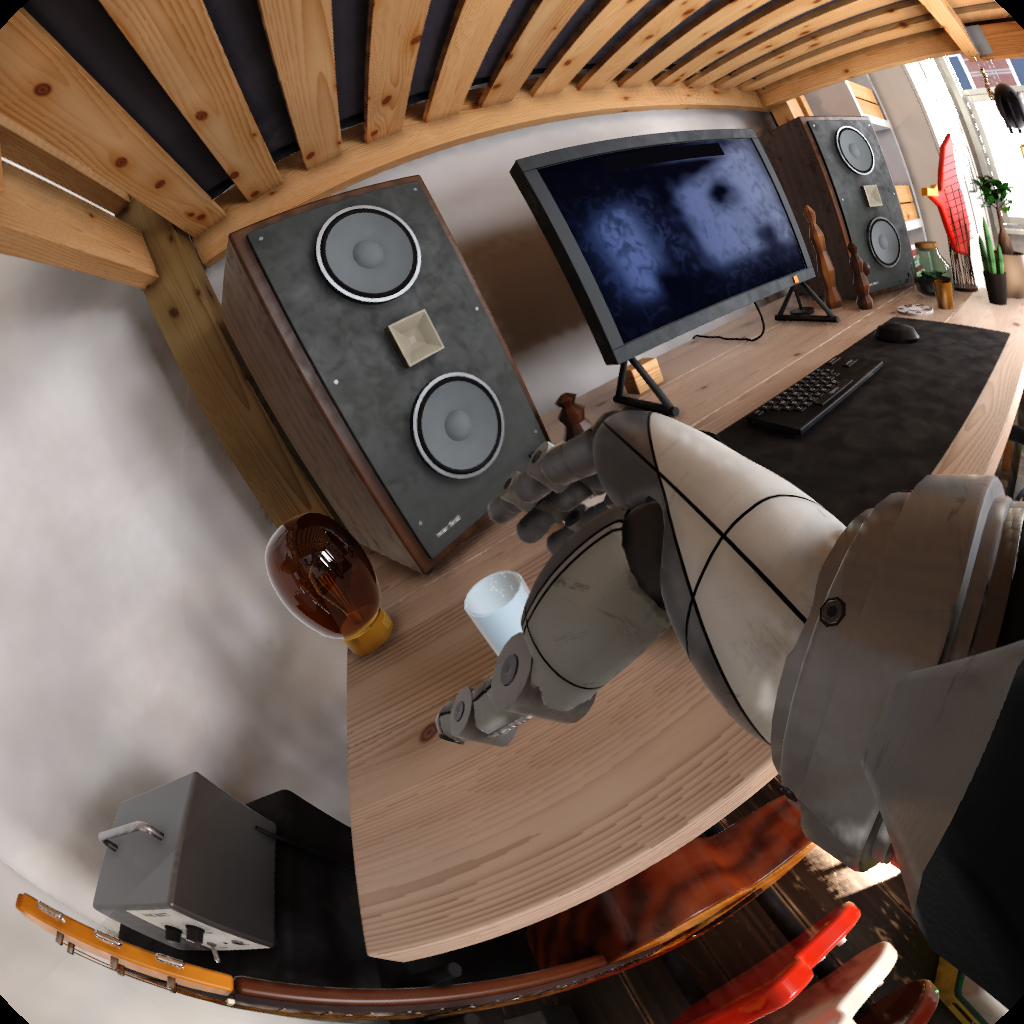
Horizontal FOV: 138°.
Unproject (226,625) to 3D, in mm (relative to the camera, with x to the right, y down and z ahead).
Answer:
(-634, 252, 772)

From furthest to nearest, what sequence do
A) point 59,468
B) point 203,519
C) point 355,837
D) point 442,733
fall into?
point 203,519 → point 59,468 → point 355,837 → point 442,733

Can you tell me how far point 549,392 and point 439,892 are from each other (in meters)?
1.101

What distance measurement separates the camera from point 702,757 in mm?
240

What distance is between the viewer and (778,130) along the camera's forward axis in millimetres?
699

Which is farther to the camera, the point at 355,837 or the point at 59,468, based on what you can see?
the point at 59,468

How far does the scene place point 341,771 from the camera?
0.909m

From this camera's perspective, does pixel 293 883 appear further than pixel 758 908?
No

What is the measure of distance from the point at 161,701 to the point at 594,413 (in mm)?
1102

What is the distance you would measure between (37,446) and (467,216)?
1106 mm

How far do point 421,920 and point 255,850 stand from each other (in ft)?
0.817

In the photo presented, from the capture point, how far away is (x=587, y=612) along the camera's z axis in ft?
0.284

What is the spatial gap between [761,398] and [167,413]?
123.5 centimetres

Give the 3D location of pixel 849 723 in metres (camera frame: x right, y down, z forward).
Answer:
(0.038, 0.024, 0.033)

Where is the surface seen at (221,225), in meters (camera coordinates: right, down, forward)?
(-0.656, -0.647, 0.643)

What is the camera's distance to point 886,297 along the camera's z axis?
79.1 centimetres

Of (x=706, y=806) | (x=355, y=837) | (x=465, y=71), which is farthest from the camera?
(x=465, y=71)

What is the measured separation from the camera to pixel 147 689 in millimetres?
548

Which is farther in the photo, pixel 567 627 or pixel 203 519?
pixel 203 519

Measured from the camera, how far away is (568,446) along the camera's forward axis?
0.156m

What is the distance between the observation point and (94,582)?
508 millimetres

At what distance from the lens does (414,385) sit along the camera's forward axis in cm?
57.1

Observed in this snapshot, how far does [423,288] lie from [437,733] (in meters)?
0.579
